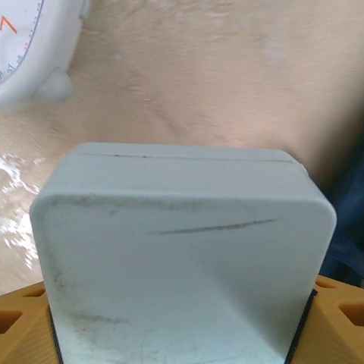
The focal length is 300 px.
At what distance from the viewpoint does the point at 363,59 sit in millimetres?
170

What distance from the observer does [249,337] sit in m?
0.073

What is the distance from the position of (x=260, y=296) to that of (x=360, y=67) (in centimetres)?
16.2

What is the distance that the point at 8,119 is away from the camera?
0.127 meters

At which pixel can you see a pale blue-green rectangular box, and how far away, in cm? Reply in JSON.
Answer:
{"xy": [182, 250], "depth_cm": 6.0}

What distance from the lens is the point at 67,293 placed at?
0.063 metres

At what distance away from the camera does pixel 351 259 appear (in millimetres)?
162

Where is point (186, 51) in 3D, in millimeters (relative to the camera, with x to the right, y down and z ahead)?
(2, -62, 140)

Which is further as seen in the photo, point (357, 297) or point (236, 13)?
point (236, 13)

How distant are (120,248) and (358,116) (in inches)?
7.08

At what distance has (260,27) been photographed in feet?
0.481

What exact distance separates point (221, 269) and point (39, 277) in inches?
5.18

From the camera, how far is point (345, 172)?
6.51 inches

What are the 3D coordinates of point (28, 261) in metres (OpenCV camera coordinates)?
(-0.081, 0.042, 0.153)

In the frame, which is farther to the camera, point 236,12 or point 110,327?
point 236,12

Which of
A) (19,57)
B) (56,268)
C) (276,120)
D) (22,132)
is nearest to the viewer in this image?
(56,268)

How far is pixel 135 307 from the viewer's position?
0.066m

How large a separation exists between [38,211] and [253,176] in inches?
1.70
